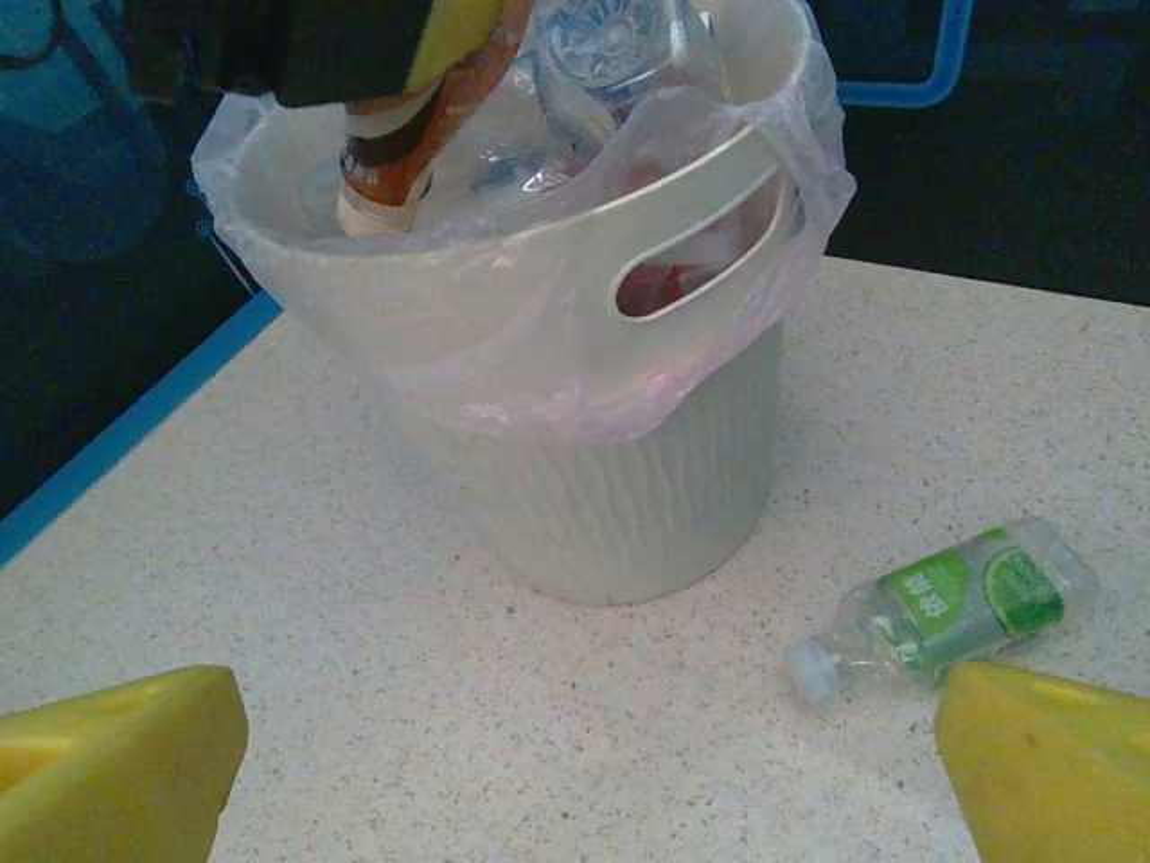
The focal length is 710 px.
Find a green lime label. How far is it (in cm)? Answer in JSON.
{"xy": [1025, 601], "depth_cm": 35.8}
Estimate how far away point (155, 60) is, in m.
0.17
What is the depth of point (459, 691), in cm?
45.4
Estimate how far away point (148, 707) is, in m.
0.08
